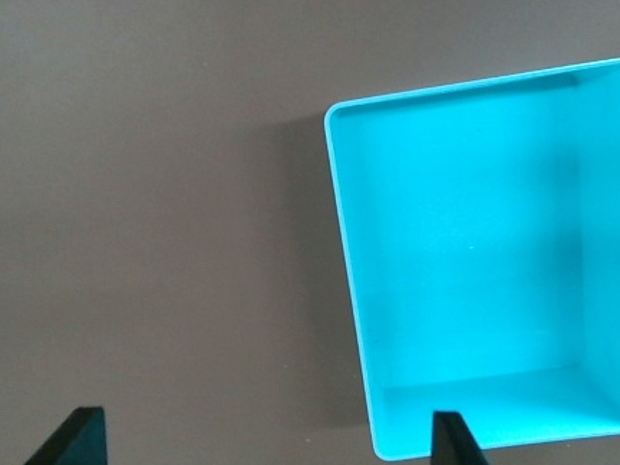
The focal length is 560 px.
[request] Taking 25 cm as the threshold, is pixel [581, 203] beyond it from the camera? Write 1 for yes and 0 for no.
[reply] 1
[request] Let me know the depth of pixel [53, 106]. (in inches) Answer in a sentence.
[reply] In this image, the depth of pixel [53, 106] is roughly 20.6 in.
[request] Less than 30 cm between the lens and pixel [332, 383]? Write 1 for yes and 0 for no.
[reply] 0
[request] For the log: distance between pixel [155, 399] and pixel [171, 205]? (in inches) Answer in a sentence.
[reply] The direct distance between pixel [155, 399] and pixel [171, 205] works out to 8.6 in.
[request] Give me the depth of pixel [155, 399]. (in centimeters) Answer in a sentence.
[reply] From where the picture was taken, pixel [155, 399] is about 60.4 cm away.
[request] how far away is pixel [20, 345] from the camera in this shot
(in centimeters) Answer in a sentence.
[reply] Seen from the camera, pixel [20, 345] lies at a depth of 59.1 cm.
